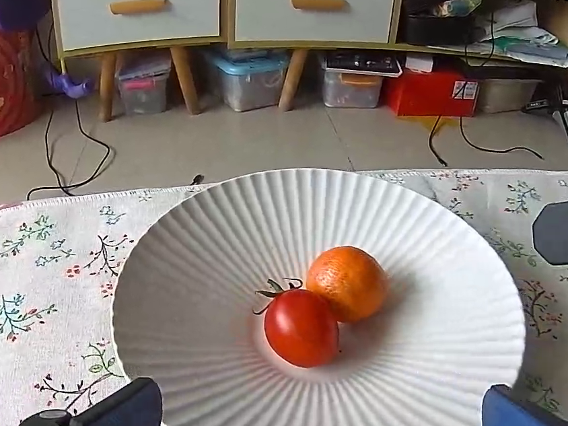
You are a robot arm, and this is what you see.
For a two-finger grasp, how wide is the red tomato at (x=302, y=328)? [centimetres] 3.6 cm
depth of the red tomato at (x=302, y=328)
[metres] 0.237 m
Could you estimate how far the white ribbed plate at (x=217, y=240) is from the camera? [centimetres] 28.9 cm
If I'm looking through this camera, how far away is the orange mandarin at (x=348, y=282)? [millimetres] 254 mm
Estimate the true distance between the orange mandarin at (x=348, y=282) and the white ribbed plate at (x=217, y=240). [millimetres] 86 mm
